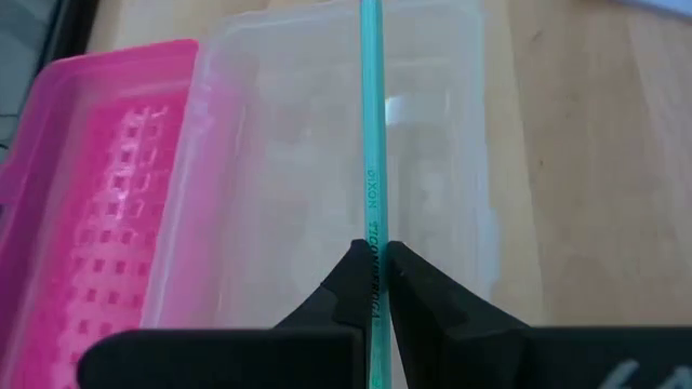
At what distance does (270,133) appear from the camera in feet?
0.619

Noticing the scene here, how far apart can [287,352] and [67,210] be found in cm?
25.5

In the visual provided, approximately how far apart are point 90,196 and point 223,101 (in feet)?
0.385

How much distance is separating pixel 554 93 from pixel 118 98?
10.18 inches

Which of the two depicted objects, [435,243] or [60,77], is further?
[60,77]

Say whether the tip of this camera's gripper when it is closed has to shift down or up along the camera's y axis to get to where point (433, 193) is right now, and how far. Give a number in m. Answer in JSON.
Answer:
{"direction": "up", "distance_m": 0.021}

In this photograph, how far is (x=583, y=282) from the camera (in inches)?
5.24

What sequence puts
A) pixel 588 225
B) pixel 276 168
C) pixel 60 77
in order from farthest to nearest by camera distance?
pixel 60 77, pixel 276 168, pixel 588 225

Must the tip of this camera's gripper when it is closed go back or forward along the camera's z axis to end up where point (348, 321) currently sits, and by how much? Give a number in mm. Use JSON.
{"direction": "back", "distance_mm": 49}

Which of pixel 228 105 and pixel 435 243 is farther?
pixel 228 105

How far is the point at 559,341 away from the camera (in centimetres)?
3.5

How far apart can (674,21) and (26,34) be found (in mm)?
397

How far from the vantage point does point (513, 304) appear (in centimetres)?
13.8

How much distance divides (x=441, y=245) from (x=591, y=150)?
0.241 ft

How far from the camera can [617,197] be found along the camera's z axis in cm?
13.7

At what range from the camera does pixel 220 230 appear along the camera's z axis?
177 mm

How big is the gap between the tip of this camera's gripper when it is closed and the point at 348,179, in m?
0.067

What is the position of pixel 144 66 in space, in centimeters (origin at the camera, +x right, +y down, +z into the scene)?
(-12.3, -7.9, 21.0)

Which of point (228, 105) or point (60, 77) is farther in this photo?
point (60, 77)

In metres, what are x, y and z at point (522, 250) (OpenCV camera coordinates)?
(0.071, 0.021, 0.142)

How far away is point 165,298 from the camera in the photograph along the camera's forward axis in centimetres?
14.6

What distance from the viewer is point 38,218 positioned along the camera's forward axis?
0.217m

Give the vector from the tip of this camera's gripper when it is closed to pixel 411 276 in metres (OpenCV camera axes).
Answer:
(0.004, -0.001, -0.029)

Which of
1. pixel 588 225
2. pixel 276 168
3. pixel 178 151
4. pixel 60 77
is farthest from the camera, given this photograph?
pixel 60 77

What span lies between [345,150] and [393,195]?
34 mm

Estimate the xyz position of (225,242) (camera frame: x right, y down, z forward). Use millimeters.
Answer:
(-62, 23, 177)

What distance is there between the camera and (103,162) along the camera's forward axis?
225mm
